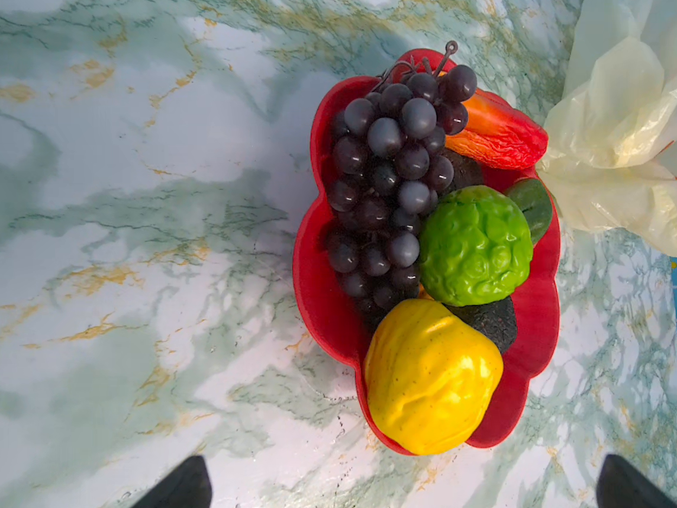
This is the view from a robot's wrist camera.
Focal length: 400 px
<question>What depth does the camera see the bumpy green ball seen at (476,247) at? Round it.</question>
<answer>20 centimetres.</answer>
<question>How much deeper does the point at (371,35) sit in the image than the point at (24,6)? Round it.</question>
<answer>10 centimetres.</answer>
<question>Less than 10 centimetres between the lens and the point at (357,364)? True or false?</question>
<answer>False.</answer>
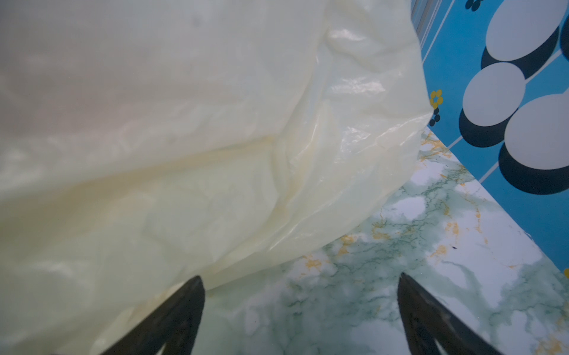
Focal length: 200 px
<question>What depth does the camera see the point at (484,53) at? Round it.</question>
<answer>28 centimetres.</answer>
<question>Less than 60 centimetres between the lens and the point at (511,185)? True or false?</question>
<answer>True.</answer>
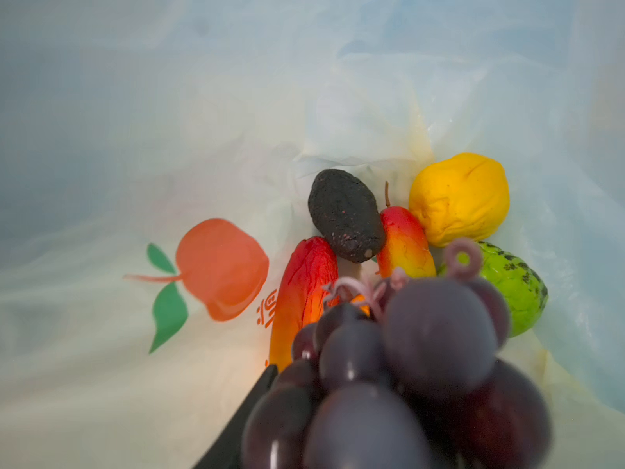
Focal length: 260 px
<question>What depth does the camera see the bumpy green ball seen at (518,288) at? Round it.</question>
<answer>17 centimetres.</answer>
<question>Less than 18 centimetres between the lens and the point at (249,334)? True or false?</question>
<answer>False.</answer>
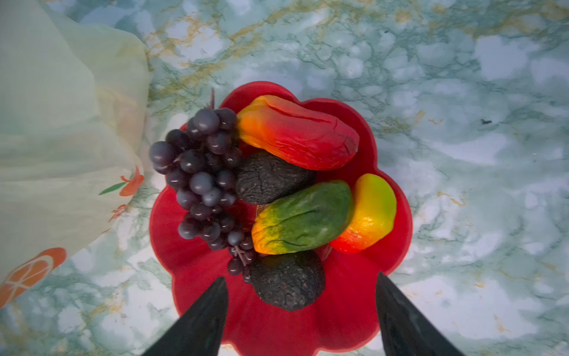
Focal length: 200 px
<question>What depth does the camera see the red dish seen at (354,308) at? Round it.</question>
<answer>19 centimetres.</answer>
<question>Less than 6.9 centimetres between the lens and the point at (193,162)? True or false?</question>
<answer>False.</answer>
